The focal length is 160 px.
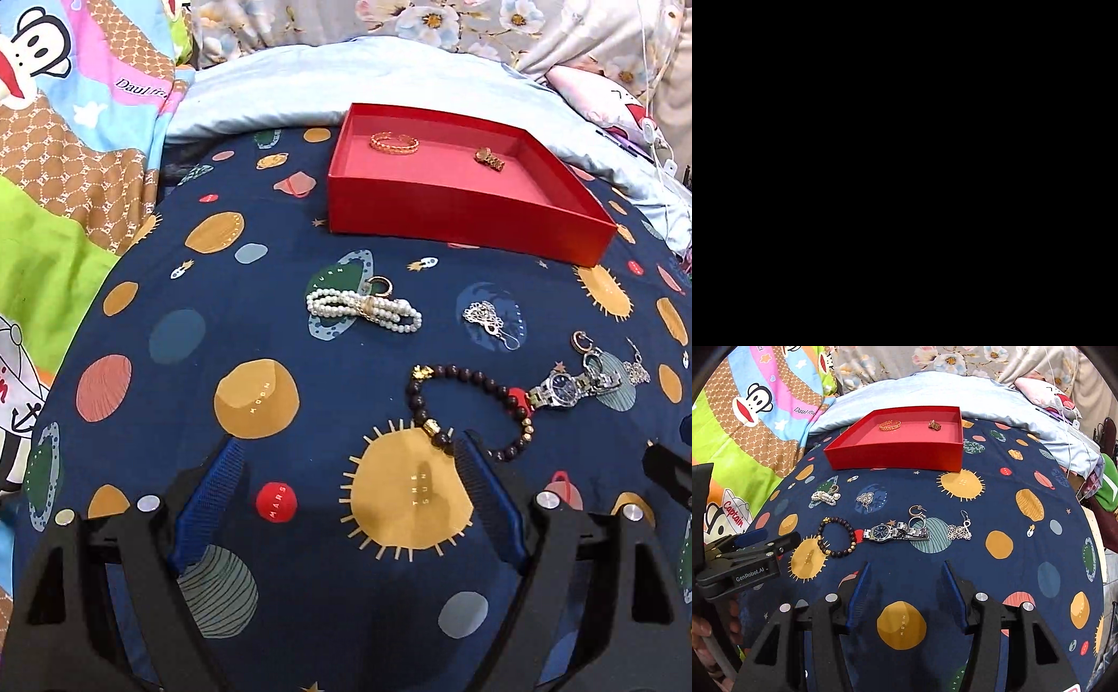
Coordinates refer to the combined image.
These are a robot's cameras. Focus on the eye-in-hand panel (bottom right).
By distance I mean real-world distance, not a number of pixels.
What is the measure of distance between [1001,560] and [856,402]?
75.8 centimetres

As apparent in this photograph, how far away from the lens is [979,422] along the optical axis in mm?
348

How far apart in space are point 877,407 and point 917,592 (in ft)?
1.754

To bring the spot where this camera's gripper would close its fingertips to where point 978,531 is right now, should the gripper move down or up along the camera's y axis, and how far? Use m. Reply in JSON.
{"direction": "up", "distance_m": 0.029}

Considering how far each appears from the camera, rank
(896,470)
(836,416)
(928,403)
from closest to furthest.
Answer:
1. (896,470)
2. (928,403)
3. (836,416)

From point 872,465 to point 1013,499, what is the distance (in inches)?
8.98

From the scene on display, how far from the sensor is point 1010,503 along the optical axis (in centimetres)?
19.2

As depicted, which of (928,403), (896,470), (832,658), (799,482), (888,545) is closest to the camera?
(832,658)

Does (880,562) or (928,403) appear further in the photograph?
(928,403)

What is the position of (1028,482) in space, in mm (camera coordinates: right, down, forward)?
(201, -71, 209)

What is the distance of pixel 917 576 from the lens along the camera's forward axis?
0.158 m

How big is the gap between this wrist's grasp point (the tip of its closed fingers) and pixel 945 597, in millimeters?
50

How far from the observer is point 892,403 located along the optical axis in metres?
0.442

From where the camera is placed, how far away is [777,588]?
164mm

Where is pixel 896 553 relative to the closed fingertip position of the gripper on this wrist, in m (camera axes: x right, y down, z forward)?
(-0.011, -0.006, 0.048)

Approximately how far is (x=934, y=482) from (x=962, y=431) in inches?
4.06

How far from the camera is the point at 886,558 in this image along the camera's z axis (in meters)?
0.175

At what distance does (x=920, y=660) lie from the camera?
110 mm

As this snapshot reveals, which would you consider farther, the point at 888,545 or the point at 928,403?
the point at 928,403

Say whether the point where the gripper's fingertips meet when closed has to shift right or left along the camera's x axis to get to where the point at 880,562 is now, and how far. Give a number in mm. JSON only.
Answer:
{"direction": "left", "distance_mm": 29}

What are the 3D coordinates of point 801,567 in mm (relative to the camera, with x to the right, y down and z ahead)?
(-136, 55, 181)

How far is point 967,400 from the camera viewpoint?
0.420 m

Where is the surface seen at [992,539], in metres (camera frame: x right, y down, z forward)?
(0.097, 0.016, 0.168)

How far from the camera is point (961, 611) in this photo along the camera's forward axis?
69 mm

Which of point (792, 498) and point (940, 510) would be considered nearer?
point (940, 510)

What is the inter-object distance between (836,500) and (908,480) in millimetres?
116

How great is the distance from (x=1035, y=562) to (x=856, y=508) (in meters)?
0.242
